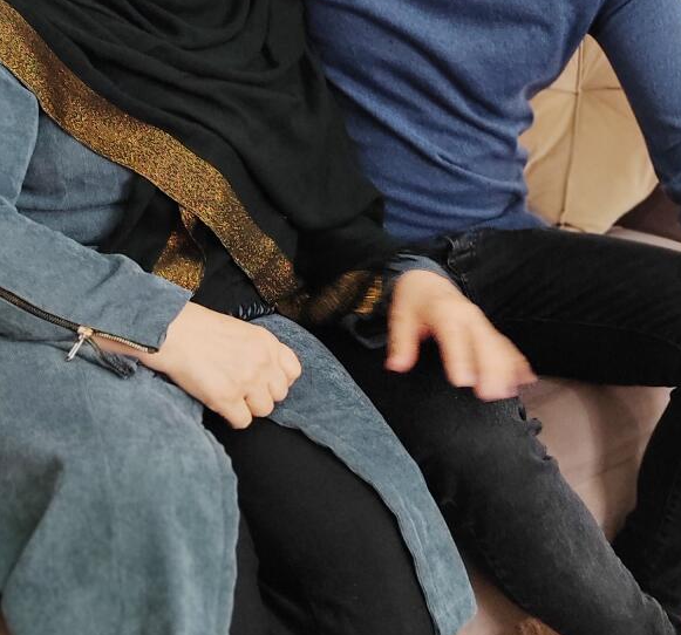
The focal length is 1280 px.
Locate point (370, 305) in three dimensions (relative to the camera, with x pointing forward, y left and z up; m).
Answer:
(1.46, -0.03, 0.01)

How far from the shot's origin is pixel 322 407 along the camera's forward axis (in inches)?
52.4

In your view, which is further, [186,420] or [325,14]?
[325,14]

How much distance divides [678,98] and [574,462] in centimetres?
48

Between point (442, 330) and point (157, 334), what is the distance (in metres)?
0.31

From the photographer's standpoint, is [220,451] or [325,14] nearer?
[220,451]

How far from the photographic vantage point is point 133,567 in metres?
1.10

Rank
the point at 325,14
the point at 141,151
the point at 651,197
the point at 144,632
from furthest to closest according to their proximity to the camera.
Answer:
the point at 651,197
the point at 325,14
the point at 141,151
the point at 144,632

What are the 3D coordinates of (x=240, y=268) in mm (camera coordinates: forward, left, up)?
(1444, 113, 55)

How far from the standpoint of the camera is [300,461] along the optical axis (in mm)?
1263

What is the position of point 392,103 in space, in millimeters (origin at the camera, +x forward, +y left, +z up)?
(1678, -68, 283)

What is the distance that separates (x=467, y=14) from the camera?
1653mm

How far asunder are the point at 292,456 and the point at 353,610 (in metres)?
0.16

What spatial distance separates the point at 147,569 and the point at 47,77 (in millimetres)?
522

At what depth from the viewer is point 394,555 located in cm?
123

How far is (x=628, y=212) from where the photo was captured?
215cm

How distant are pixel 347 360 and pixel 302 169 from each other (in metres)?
0.23

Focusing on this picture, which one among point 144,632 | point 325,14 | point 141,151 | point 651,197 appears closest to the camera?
point 144,632

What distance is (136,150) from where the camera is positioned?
134cm

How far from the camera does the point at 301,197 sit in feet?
4.82

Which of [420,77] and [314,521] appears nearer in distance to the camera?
[314,521]

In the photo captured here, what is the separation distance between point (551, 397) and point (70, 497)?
72 centimetres

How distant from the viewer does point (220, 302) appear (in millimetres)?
1428
